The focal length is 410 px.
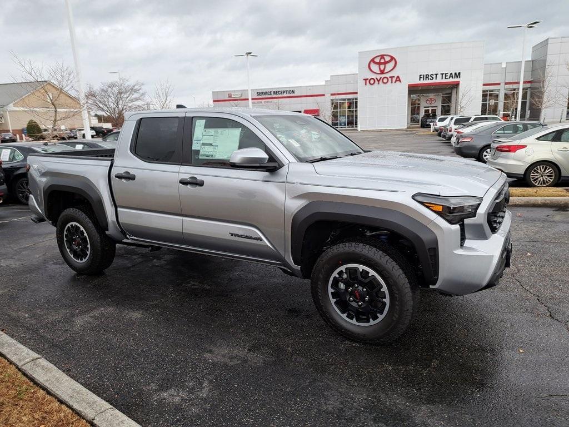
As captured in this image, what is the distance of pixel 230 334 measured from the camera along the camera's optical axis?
3.60 m

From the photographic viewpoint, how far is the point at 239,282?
4.79 m

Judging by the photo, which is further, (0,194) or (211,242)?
(0,194)

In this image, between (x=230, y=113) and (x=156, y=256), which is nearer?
(x=230, y=113)

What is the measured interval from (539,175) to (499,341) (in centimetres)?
748

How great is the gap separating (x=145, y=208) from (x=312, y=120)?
2.04 meters

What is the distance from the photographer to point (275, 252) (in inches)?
143

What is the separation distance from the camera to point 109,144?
13.2m

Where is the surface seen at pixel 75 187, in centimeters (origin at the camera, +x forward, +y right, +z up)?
(474, -239, 30)

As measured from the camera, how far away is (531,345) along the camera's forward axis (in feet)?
10.6

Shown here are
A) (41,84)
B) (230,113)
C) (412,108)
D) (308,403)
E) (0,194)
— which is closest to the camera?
(308,403)

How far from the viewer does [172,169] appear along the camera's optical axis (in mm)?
4113

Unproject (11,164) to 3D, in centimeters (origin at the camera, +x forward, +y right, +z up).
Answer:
(1004, -663, 118)

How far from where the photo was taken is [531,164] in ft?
30.4

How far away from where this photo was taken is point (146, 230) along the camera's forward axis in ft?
14.4

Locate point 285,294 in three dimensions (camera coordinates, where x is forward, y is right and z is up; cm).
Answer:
(442, 1, -87)

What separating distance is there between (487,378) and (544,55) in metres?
53.7

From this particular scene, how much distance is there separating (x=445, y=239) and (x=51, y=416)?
2770mm

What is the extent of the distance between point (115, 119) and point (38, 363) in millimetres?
34580

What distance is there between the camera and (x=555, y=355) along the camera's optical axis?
3072 mm

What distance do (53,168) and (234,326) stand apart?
122 inches

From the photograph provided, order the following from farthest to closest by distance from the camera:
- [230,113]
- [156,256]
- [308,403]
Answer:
[156,256] > [230,113] > [308,403]

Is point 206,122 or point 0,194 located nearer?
point 206,122
